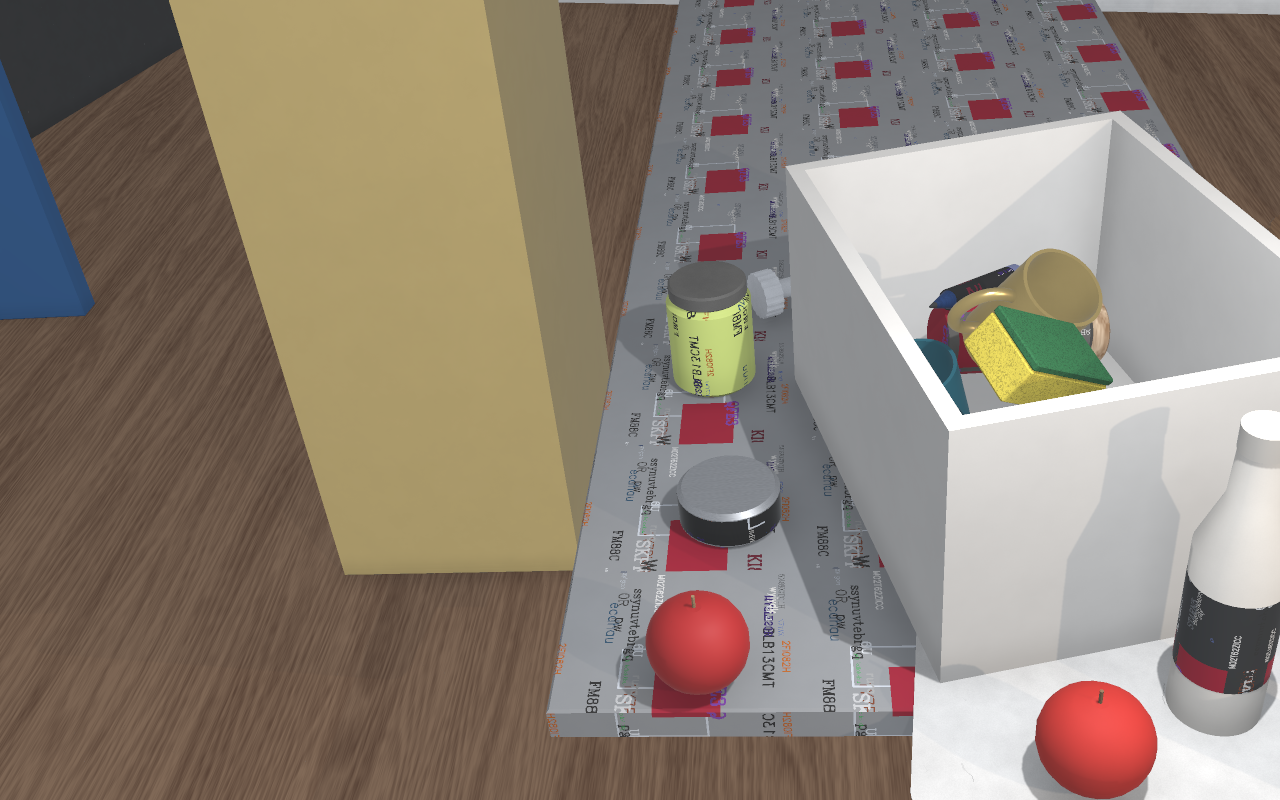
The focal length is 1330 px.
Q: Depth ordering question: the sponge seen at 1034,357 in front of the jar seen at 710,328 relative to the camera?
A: yes
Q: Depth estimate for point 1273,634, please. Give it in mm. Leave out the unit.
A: 827
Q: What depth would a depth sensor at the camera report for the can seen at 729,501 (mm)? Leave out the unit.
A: 1071
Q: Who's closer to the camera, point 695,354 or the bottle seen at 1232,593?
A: bottle seen at 1232,593
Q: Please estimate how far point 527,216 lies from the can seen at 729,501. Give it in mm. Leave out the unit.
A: 984
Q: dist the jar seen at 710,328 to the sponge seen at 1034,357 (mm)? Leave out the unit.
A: 383
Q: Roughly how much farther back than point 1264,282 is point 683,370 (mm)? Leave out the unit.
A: 284
